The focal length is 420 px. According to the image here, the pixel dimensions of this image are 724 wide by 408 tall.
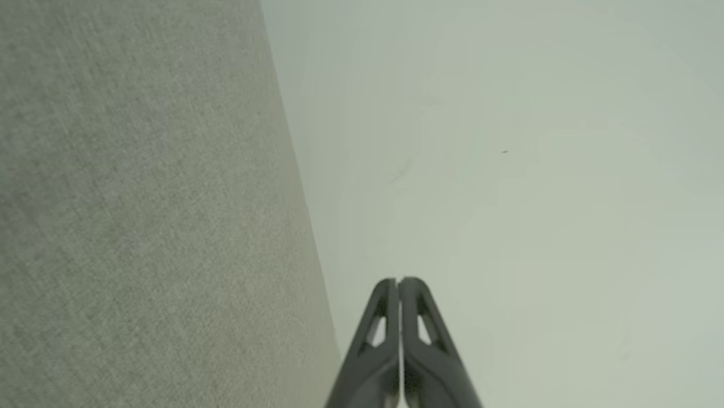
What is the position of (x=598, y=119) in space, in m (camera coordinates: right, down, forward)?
(0.322, -0.116, 0.559)

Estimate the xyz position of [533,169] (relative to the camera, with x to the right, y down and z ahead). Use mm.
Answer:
(254, -51, 612)

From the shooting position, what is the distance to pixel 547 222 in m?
0.639

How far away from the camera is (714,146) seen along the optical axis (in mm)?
527

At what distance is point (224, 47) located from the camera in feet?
0.805

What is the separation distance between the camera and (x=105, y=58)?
0.158 m

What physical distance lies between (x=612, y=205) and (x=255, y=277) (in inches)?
21.82

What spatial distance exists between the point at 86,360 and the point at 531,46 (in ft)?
1.878

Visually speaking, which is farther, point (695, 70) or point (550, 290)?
point (550, 290)

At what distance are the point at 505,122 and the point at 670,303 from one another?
1.250ft

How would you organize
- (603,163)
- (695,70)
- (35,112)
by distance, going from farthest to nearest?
(603,163), (695,70), (35,112)

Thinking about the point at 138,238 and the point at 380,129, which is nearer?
the point at 138,238

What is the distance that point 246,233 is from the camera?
25.2 cm

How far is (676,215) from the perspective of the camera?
0.576 metres

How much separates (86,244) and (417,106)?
1.682ft

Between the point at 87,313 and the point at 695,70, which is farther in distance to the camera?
the point at 695,70

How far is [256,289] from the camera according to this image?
10.12 inches

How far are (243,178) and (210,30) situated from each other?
81mm

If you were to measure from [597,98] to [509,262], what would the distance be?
0.274 m

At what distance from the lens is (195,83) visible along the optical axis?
0.696 ft

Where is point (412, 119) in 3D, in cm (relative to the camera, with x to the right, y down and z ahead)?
(7.2, -12.1, 61.2)

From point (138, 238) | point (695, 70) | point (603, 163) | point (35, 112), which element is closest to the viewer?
point (35, 112)

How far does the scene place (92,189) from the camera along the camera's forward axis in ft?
0.482
